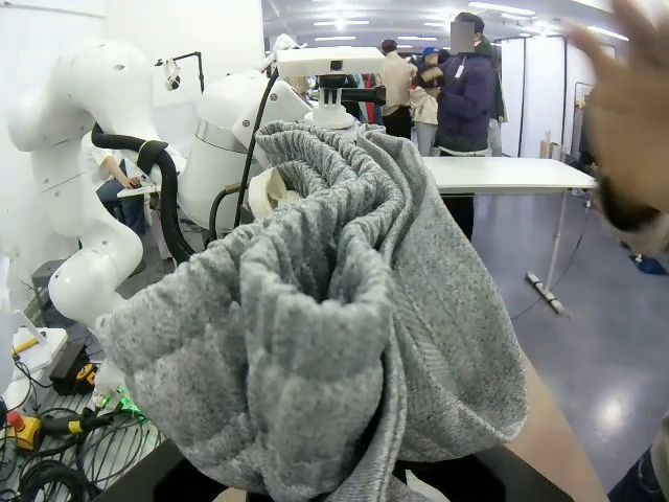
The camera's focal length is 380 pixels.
how far away is the surface at (538, 310) from the surface at (556, 326) 0.18m.
Which is nearer in depth, the surface at (536, 97) or the surface at (56, 170)? The surface at (56, 170).
Give me the range from the camera to the surface at (109, 188). 2.42m.
Can you tell how much farther the camera is from the surface at (486, 212) than from the surface at (538, 310)? 1.50m.
